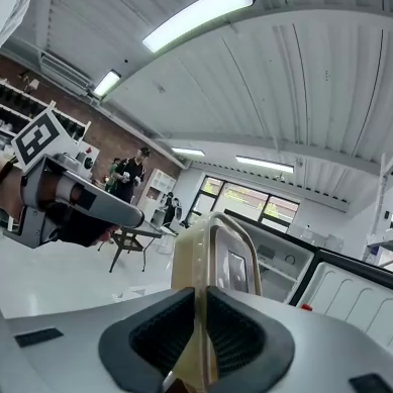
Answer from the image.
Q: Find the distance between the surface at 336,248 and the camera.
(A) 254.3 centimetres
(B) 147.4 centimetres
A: (A)
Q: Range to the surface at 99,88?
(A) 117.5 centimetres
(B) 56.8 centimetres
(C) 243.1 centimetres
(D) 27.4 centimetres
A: (C)
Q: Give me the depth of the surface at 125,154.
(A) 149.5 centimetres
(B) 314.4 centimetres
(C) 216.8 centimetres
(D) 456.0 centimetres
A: (D)
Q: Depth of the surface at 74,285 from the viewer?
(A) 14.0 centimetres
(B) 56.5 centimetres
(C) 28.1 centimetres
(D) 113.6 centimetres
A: (D)
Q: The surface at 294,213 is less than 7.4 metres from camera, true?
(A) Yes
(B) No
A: (A)
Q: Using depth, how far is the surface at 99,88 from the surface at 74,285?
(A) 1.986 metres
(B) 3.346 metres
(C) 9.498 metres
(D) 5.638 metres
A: (B)
